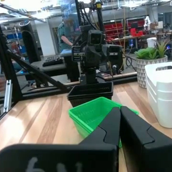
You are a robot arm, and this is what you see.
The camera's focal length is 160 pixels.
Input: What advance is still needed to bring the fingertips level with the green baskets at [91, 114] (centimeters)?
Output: ~30.0 cm.
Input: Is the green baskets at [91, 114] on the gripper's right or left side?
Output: Left.
